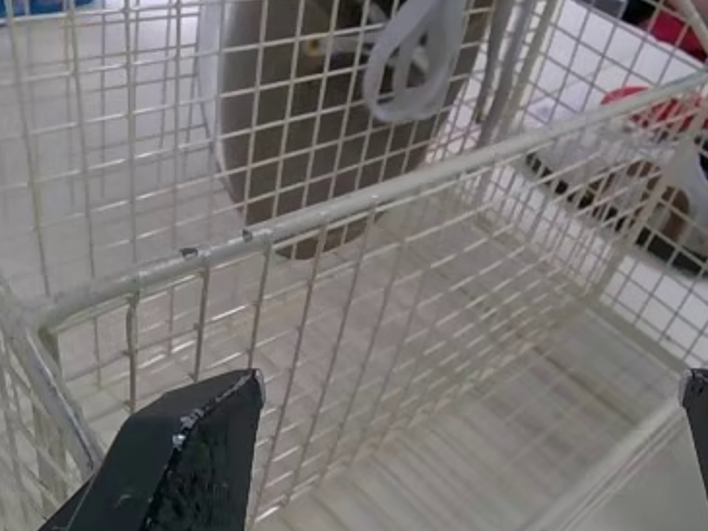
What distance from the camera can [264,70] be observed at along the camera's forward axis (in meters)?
0.264

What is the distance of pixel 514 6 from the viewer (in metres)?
0.282

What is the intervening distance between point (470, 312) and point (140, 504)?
0.927 ft

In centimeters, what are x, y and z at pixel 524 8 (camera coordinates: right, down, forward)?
(6.2, -9.3, 28.3)

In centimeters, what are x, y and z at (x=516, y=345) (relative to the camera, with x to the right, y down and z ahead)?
(7.2, 3.5, 33.3)

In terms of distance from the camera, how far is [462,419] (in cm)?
29.4

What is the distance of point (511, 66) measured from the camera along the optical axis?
1.004 feet

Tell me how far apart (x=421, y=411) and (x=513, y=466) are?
0.040 m

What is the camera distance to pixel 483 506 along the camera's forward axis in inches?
10.42

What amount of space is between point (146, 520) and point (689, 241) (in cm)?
38.5

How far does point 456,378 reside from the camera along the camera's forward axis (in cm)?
31.0

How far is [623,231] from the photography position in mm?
360

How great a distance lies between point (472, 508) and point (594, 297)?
144mm

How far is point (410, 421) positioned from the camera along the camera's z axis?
287mm

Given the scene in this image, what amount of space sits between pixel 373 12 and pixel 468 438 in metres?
0.157

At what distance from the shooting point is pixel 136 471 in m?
0.068

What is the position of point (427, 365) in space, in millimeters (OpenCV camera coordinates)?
(30, 41, 309)

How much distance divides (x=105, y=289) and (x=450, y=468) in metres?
0.189
